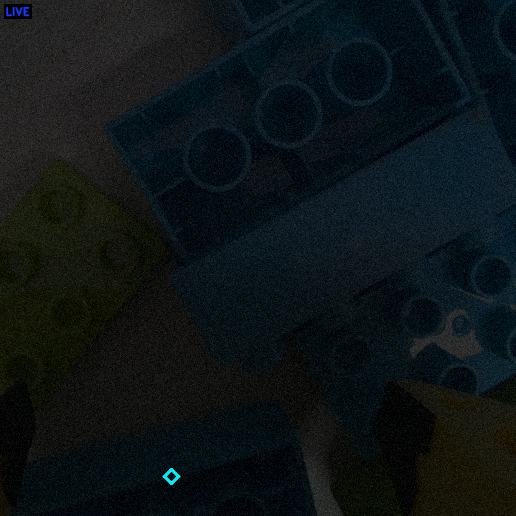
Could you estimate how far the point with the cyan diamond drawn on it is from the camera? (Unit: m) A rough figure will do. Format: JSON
{"answer_m": 0.09}

